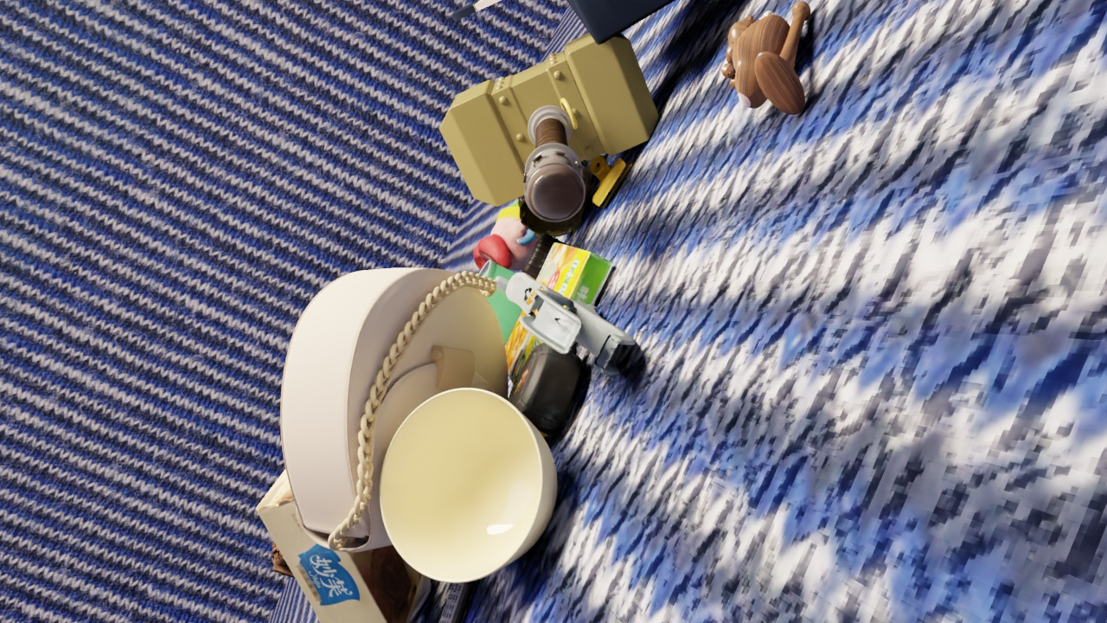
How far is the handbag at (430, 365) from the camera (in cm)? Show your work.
Edges: (385, 268), (385, 546)
Physical span ≈ 21.7 cm
Span in pixels = 546 − 268 = 278 px
Focal length ≈ 790 px
Distance = focal length × physical span / span in pixels = 790 × 21.7 / 278 = 61.7 cm
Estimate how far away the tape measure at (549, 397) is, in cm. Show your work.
Edges: (573, 351), (530, 422)
Physical span ≈ 6.1 cm
Span in pixels = √((573 − 530)² + (422 − 351)²) = 83 px
Distance = focal length × physical span / span in pixels = 790 × 6.1 / 83 = 58.1 cm
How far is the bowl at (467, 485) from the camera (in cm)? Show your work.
Edges: (465, 388), (465, 583)
Physical span ≈ 12.8 cm
Span in pixels = 583 − 388 = 195 px
Distance = focal length × physical span / span in pixels = 790 × 12.8 / 195 = 51.9 cm
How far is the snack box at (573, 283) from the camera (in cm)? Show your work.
Edges: (583, 250), (512, 378)
Physical span ≈ 13.2 cm
Span in pixels = √((583 − 512)² + (378 − 250)²) = 146 px
Distance = focal length × physical span / span in pixels = 790 × 13.2 / 146 = 71.4 cm
